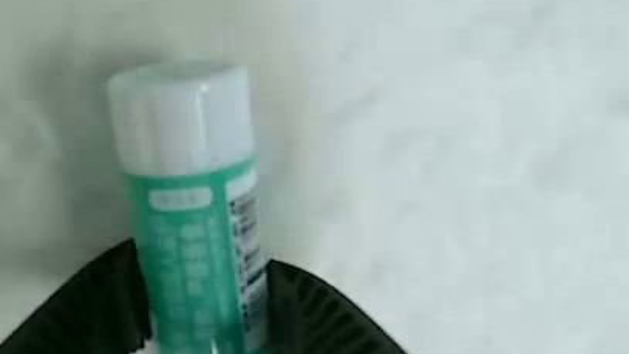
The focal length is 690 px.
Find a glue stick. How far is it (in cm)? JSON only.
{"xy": [181, 115], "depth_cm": 11.5}
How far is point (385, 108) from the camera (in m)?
0.145
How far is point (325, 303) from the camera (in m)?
0.120
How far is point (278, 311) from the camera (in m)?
0.128
